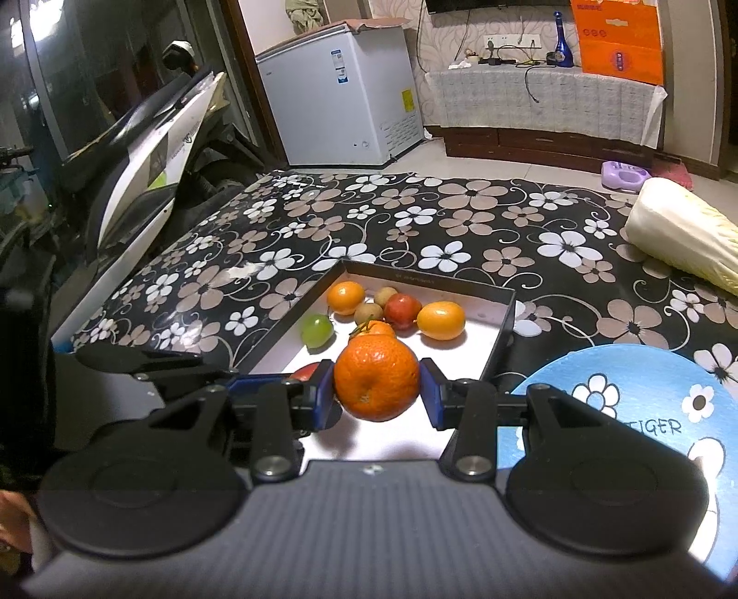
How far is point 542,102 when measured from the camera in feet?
4.301

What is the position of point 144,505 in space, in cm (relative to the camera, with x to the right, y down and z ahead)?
(-3.8, 3.7, 3.8)

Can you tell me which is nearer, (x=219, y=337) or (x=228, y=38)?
(x=219, y=337)

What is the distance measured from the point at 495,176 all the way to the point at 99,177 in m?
1.659

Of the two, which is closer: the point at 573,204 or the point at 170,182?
the point at 573,204

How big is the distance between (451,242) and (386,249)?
0.255 ft

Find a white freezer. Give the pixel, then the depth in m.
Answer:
[341, 110], 1.755 m

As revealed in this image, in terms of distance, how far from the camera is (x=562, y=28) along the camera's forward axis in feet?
3.870

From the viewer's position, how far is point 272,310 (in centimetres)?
36.7

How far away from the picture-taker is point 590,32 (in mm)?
953

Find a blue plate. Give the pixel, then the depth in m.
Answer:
(614, 396), 0.187 m

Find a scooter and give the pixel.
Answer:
(152, 152)

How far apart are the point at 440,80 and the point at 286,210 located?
142.1 cm

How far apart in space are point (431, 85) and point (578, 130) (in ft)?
2.592

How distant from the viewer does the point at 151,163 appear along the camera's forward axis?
2.953 feet

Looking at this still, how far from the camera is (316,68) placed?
5.361ft

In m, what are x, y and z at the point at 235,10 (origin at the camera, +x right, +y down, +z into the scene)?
(-0.895, -1.758, 1.544)

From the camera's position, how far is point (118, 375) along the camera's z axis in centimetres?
13.5

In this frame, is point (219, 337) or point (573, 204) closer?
point (219, 337)

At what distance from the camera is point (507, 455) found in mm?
177
